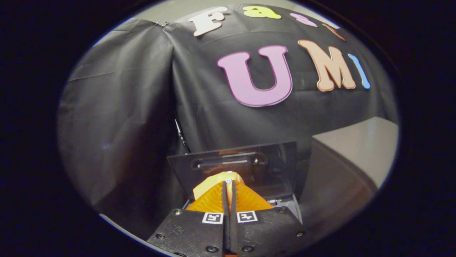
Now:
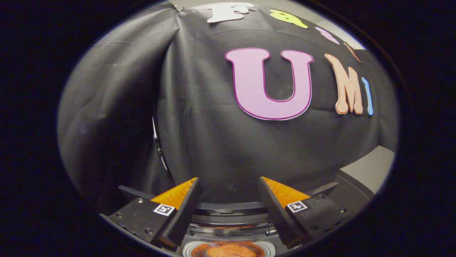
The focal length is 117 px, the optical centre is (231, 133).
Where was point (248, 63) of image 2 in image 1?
[235, 66]
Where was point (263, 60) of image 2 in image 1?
[246, 60]
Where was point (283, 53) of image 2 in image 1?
[260, 51]
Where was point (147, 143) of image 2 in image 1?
[174, 137]
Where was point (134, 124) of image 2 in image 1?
[164, 124]
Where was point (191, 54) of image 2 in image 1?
[190, 67]
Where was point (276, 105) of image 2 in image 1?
[265, 94]
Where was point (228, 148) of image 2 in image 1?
[235, 133]
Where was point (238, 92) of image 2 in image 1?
[233, 89]
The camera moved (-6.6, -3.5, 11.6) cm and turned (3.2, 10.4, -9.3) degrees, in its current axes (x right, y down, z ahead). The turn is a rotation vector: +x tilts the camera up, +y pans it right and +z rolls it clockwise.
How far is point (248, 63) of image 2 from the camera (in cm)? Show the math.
Match in image 1: (235, 66)
Lens distortion: too large to triangulate
Depth by eye ≈ 31.3 cm
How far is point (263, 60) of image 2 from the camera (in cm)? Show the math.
Match in image 1: (246, 60)
Lens distortion: too large to triangulate
Depth by eye ≈ 29.8 cm
